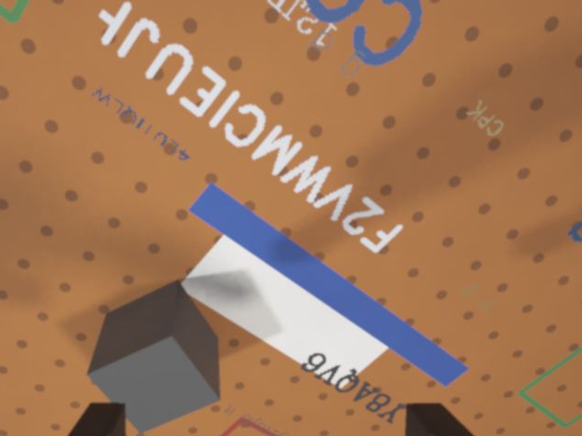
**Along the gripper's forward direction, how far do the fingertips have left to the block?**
3.7cm.

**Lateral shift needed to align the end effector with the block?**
Left: 3.4cm.

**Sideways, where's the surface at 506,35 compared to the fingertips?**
Right: 8.1cm.

